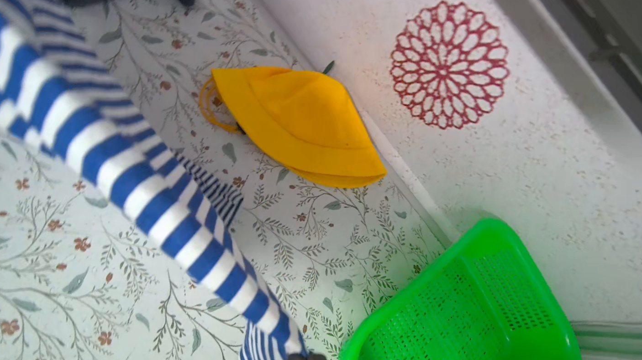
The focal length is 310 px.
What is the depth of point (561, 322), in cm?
48.7
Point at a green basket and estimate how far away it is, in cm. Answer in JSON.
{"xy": [464, 333], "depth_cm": 52.3}
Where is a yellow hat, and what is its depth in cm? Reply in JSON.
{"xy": [300, 121], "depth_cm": 50.5}
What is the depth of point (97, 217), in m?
0.377
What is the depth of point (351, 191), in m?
0.529
